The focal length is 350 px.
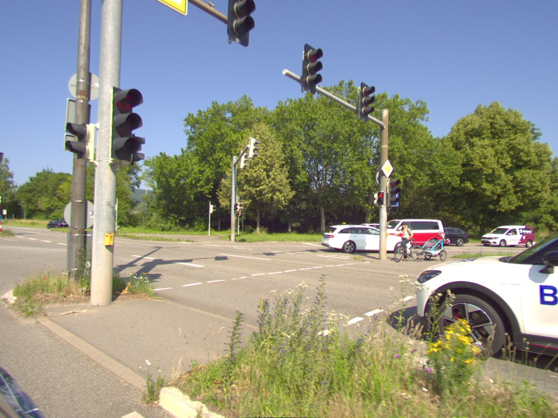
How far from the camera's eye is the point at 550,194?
36966 mm

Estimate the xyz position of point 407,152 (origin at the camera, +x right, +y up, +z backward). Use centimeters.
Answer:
(1411, 609, -3817)

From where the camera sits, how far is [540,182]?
34.4m

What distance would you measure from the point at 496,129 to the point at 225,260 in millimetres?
35780

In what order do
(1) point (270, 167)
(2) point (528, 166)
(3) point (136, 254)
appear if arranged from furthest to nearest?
(2) point (528, 166) > (1) point (270, 167) > (3) point (136, 254)

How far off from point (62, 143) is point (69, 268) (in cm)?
498

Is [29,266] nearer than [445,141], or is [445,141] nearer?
[29,266]

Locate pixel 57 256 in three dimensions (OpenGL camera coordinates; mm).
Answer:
(-8651, -1799, -13615)

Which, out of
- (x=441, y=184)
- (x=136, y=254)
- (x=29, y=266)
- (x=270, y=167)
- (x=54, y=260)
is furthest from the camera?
(x=441, y=184)

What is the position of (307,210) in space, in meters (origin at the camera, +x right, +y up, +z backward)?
(3.59, -0.17, -44.66)

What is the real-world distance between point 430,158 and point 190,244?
28887mm

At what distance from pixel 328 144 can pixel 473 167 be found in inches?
621

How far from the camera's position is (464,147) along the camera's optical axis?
41.3 metres

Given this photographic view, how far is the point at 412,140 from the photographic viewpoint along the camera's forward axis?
43.9m

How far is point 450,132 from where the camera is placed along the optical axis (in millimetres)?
41079

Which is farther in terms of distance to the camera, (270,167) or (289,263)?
(270,167)

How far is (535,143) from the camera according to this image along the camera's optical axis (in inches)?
1476

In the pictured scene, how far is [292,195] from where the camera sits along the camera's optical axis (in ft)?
98.4

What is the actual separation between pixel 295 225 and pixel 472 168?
20565 mm

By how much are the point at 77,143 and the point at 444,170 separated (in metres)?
37.5

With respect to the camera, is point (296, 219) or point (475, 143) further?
point (296, 219)

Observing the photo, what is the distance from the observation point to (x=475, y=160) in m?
35.9

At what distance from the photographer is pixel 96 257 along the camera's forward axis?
1371 cm
